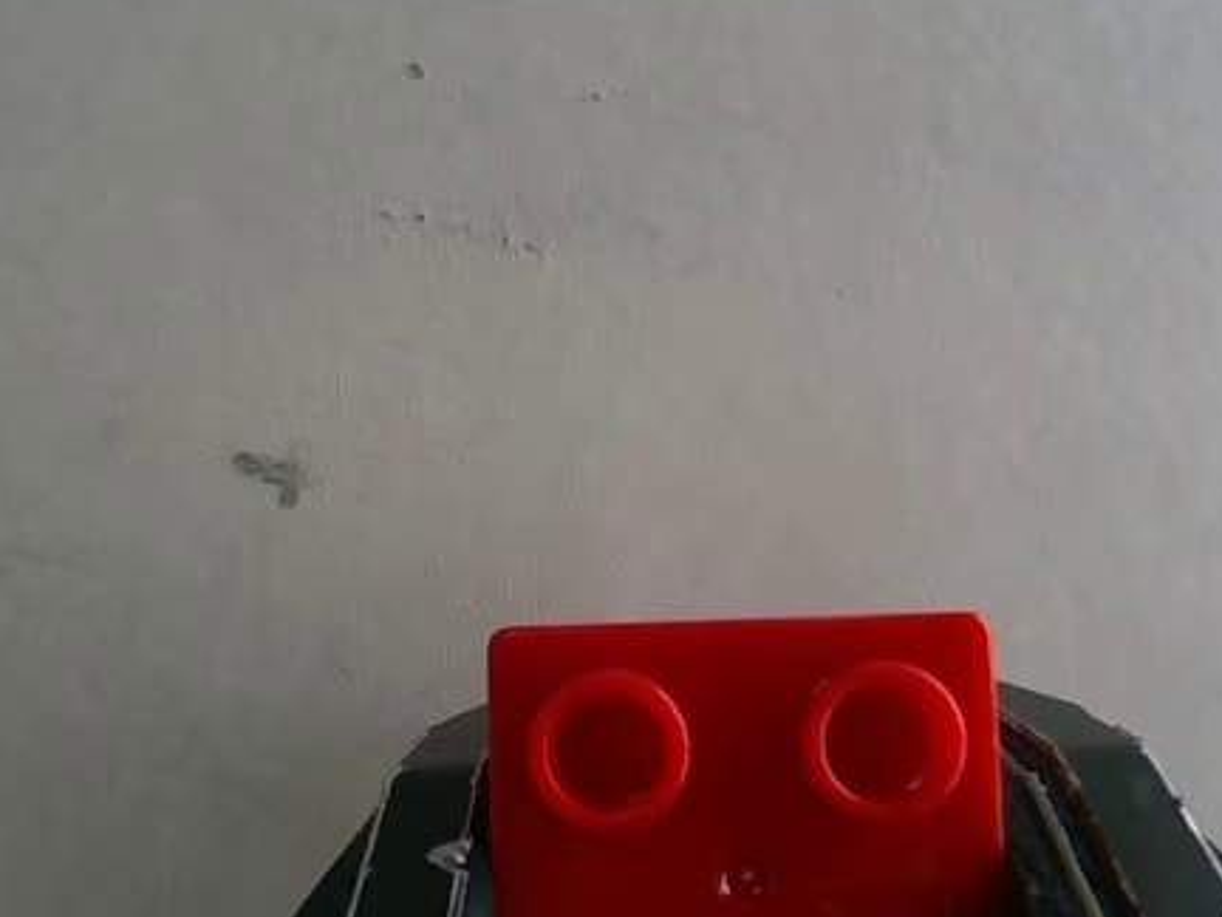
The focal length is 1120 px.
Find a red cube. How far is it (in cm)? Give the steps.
Position in the image: (748, 810)
Endpoints: (495, 886), (1001, 871)
Apparent span = √((1001 - 495)² + (886 - 871)²) = 506 px
Actual span ≈ 3.1 cm
Distance = focal length × actual span / apparent span = 1120 × 3.1 / 506 = 6.9 cm
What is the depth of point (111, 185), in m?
0.129
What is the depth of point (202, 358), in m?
0.126
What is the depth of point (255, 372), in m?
0.126
